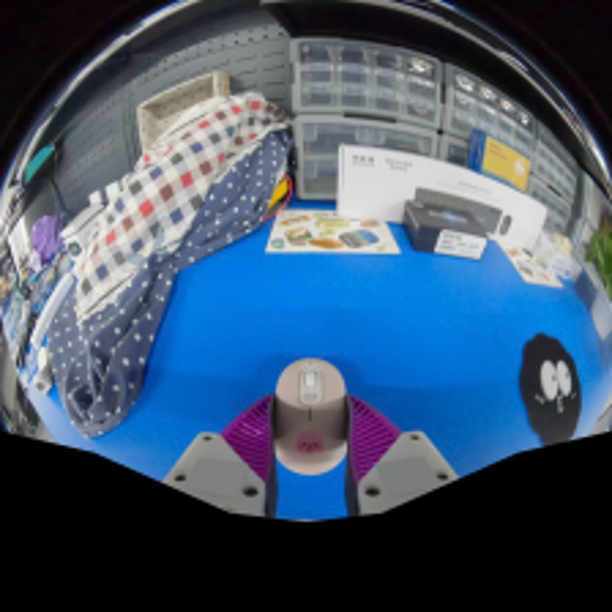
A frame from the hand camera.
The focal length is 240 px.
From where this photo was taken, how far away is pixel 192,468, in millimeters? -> Estimated at 70 mm.
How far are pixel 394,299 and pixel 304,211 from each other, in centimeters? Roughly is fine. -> They're about 27 cm apart.
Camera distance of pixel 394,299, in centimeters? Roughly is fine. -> About 29 cm from the camera.
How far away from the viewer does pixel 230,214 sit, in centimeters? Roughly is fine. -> 35 cm or so.
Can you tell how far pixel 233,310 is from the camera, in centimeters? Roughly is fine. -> The depth is 29 cm.
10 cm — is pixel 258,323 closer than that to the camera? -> no
